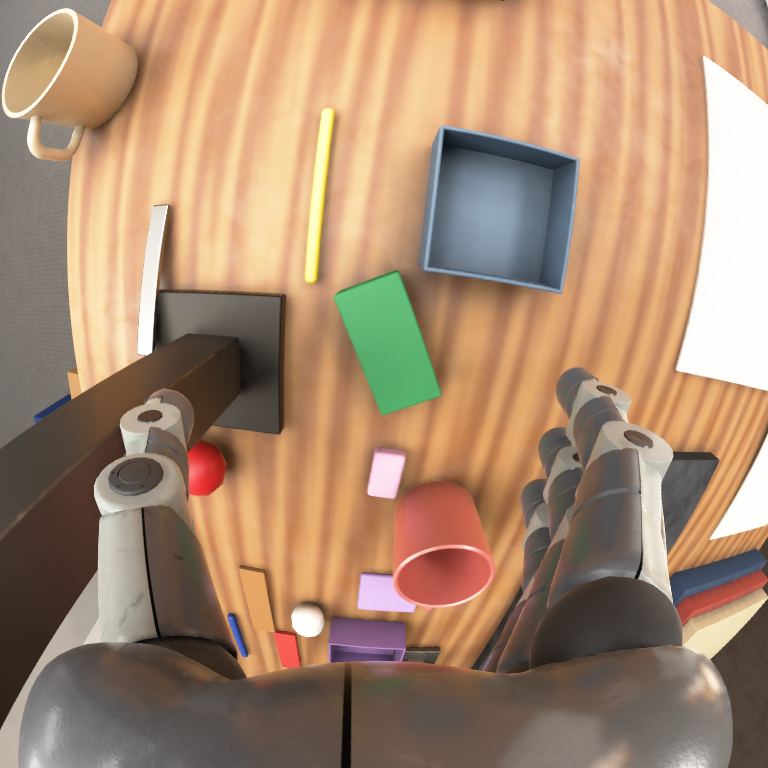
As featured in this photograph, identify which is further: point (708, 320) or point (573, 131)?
point (708, 320)

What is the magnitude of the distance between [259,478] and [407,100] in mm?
362

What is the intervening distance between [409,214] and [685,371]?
0.317 meters

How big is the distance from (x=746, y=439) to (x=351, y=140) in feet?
1.960

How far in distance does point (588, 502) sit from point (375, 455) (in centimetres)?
25.9

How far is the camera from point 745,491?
357 mm

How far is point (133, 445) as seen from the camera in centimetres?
11.0

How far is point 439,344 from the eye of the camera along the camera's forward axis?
0.295 meters

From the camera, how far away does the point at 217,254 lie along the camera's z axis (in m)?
0.268

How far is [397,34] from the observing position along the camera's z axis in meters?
0.200

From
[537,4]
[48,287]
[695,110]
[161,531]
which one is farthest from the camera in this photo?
[48,287]

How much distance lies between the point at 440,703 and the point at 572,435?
0.122 metres

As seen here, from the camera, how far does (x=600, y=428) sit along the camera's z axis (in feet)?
0.318

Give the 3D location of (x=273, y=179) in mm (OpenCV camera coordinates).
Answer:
(-86, -158, 247)

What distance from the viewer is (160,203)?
250mm

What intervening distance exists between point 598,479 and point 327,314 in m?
0.246

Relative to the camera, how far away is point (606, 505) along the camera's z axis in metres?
0.060

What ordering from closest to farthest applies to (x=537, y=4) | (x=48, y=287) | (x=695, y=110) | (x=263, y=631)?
(x=537, y=4) → (x=695, y=110) → (x=263, y=631) → (x=48, y=287)

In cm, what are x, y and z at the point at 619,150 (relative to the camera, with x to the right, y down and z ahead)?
(20.3, -20.1, 22.8)

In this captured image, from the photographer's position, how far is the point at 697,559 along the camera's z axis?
1.374ft

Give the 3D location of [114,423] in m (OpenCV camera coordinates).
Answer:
(-0.121, 0.018, 0.134)

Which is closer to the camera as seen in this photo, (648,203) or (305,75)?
(305,75)

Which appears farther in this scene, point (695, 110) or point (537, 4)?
point (695, 110)
